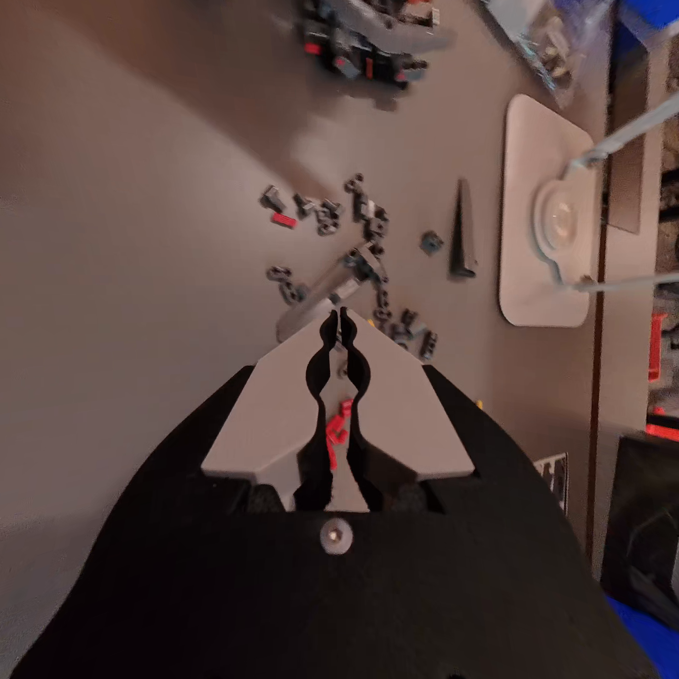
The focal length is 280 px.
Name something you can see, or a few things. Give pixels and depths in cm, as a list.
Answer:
- beige plate (544, 220): 29.3 cm

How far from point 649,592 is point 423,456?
562mm

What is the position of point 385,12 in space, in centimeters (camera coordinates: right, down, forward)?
(3.2, -22.7, 19.8)

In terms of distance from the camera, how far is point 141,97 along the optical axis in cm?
14.8

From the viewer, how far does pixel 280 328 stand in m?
0.186

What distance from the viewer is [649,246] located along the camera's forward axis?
1.420 feet

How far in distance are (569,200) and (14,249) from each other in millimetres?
447

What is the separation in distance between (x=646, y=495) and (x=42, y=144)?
2.213 feet

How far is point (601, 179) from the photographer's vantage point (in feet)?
1.184

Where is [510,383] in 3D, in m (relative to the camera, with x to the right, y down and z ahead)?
(0.179, 0.046, 0.298)

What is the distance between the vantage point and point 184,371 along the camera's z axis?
16.3cm

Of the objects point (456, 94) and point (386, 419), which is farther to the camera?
point (456, 94)

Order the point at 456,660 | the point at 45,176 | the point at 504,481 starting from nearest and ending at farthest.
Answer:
the point at 456,660 < the point at 504,481 < the point at 45,176

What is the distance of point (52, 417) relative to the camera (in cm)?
13.9

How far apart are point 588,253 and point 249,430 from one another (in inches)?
17.49

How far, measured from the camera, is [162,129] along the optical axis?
0.503 feet

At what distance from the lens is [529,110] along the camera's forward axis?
0.932ft

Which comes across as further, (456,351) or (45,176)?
(456,351)
